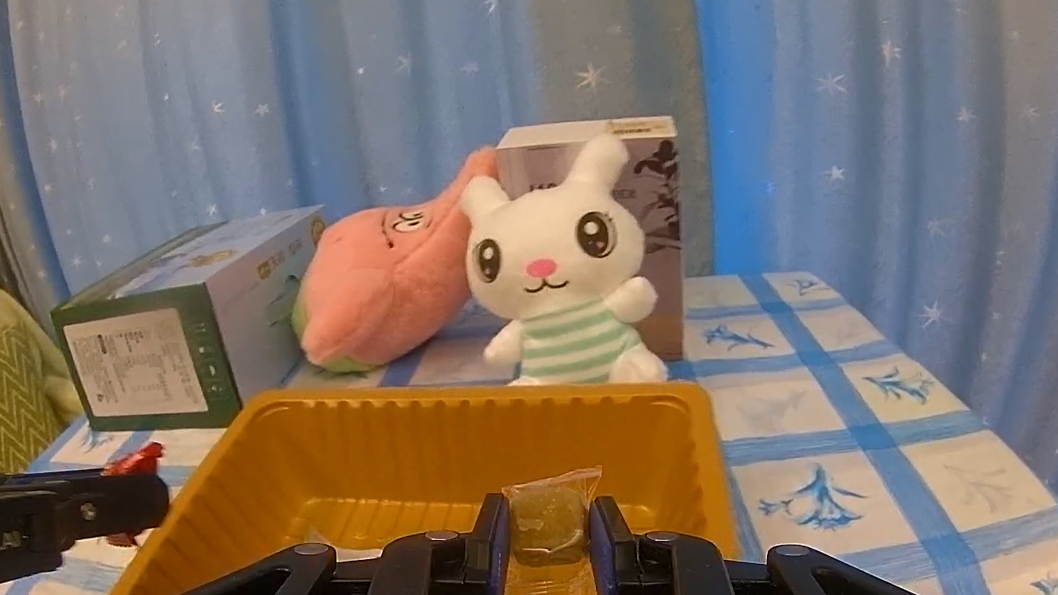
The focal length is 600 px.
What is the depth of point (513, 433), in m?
0.33
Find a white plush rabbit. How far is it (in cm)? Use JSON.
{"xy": [552, 260], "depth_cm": 38.0}
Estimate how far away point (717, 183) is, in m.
0.65
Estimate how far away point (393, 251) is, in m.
0.49
